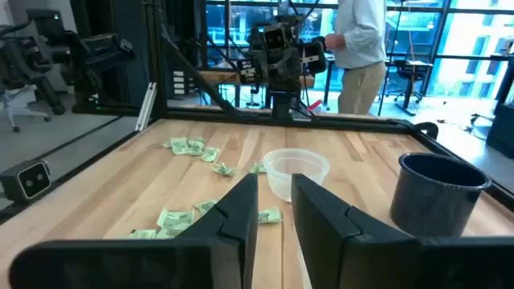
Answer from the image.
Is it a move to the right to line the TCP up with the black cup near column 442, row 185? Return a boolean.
true
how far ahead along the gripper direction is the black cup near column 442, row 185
6.7 in
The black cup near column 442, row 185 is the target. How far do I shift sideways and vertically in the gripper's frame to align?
right by 8.1 in, down by 3.8 in
